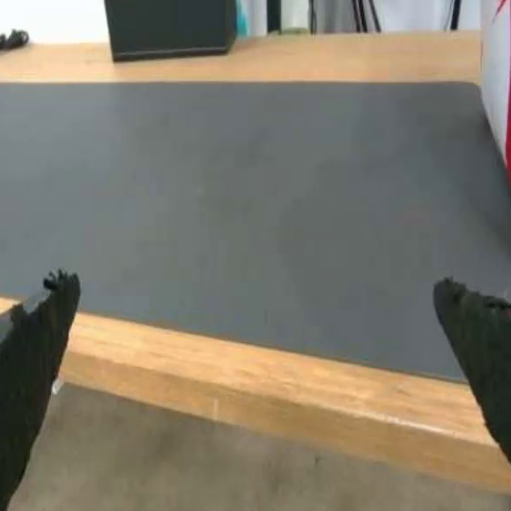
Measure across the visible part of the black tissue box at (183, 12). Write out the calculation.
Physical size ≈ 21.1 cm
Edges: (107, 18), (235, 9)
Size in the image = √((235 - 107)² + (18 - 9)²) = 128 px
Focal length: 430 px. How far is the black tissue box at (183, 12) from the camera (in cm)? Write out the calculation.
Depth = focal length · physical size / size in the image = 430 · 21.1 / 128 = 70.9 cm
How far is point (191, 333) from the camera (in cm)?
28.0
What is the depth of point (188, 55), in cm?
72.2
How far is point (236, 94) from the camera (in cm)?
57.8
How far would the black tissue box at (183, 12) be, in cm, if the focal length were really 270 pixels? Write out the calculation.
Depth = focal length · physical size / size in the image = 270 · 21.1 / 128 = 44.5 cm
